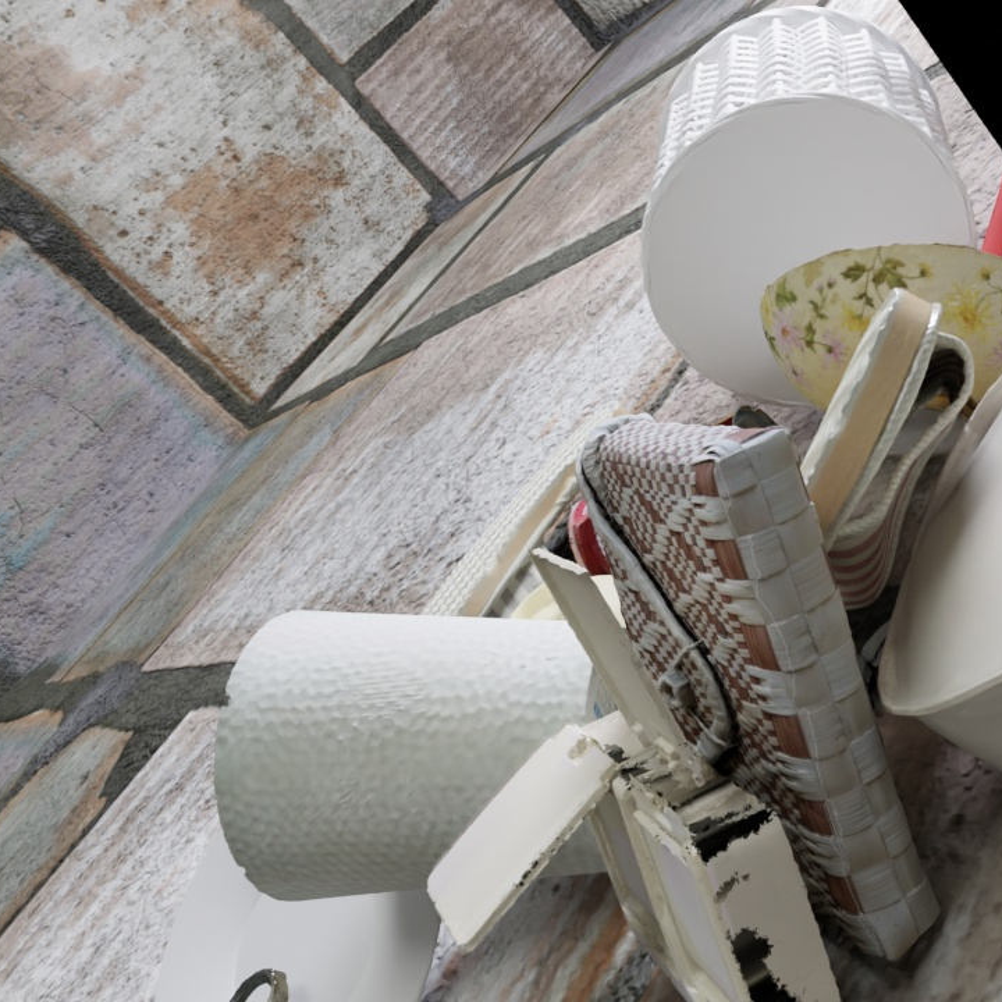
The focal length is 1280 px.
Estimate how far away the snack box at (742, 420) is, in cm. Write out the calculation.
Endpoints: (576, 563), (754, 406)
True size ≈ 13.3 cm
Apparent size = √((754 - 576)² + (563 - 406)²) = 237 px
Distance from the camera = focal length × true size / apparent size = 1280 × 13.3 / 237 = 71.8 cm
